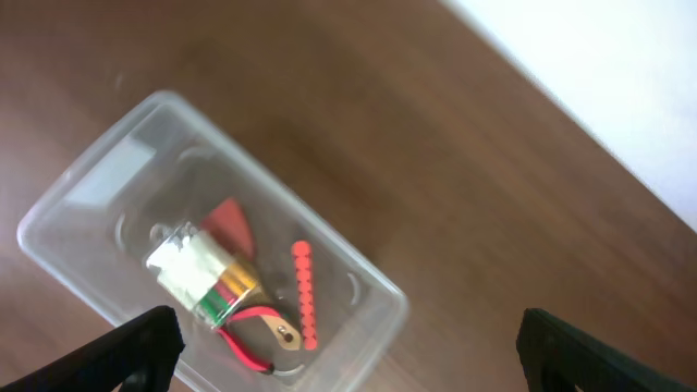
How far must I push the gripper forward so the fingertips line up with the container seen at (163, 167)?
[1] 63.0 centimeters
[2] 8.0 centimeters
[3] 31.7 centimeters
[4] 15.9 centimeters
[3] 31.7 centimeters
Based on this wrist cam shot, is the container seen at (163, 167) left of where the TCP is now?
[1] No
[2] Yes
[2] Yes
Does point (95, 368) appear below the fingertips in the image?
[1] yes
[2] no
[1] yes
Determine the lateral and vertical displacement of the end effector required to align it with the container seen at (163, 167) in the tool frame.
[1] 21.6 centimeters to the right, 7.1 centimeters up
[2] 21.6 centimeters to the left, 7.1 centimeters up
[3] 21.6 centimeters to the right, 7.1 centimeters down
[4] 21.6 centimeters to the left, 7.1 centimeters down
[4] 21.6 centimeters to the left, 7.1 centimeters down
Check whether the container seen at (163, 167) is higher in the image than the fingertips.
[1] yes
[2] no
[1] yes
